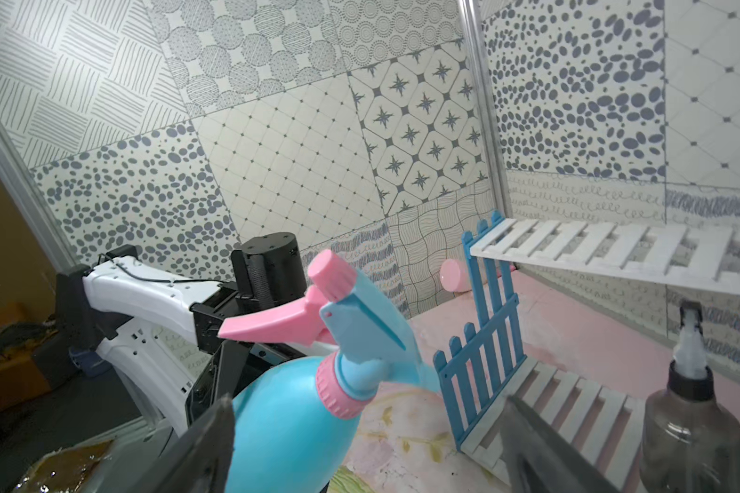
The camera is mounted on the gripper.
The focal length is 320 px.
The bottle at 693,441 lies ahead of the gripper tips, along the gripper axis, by 13 centimeters.
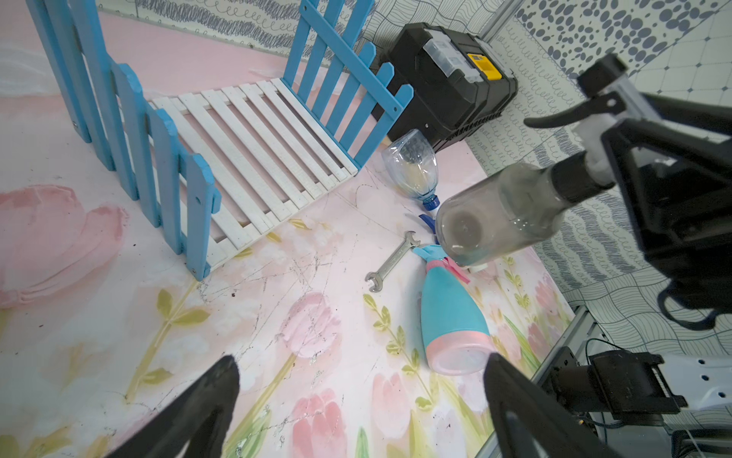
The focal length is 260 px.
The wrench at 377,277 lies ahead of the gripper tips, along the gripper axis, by 24 centimeters.
